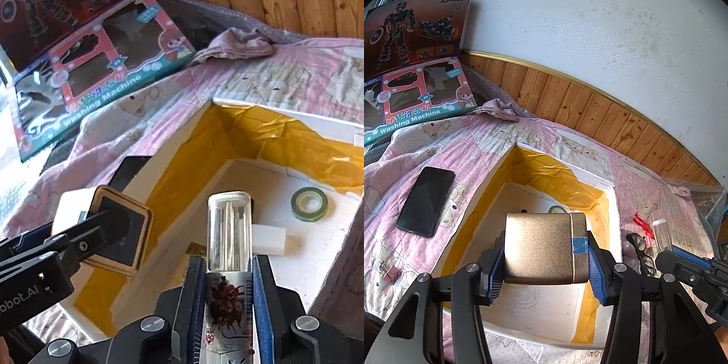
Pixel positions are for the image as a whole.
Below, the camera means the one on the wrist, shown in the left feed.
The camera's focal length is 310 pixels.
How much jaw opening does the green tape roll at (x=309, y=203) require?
48 mm
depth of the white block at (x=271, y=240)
346 mm
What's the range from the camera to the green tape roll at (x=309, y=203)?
381 mm
